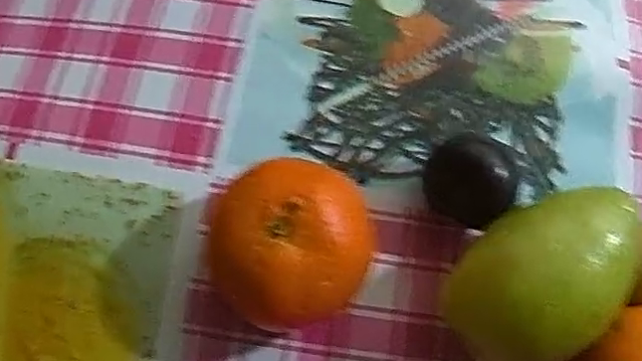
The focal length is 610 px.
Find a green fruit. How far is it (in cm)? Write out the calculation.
Location: (551, 271)
Opposite edges: (504, 215), (598, 337)
Size in pixels = sqrt((598 - 504)^2 + (337 - 215)^2) = 154 px
Actual size: about 3.6 cm
Distance = focal length * actual size / size in pixels = 610 * 3.6 / 154 = 14.3 cm
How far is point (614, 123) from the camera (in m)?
0.189
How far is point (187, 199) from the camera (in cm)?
15.7
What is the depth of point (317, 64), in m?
0.175
